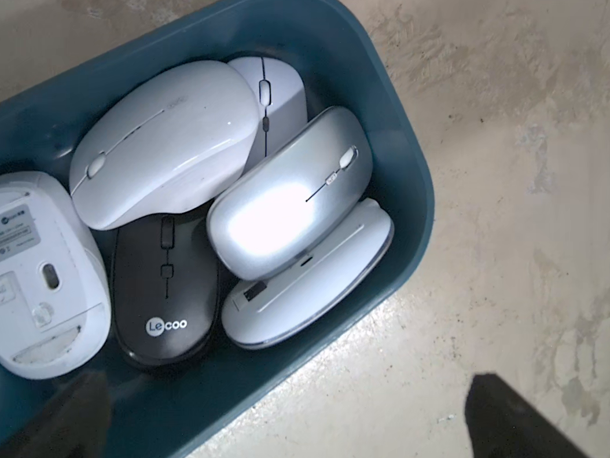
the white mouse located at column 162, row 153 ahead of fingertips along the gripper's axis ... 112 mm
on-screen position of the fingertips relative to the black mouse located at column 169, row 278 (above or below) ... below
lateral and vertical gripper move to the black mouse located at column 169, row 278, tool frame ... 66 mm to the left / 53 mm down
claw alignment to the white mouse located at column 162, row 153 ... 64 mm to the left / 9 mm up
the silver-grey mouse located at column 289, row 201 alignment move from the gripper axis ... 2 mm to the left / 24 mm down
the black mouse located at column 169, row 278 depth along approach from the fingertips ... 99 mm
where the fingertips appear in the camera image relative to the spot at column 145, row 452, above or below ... above
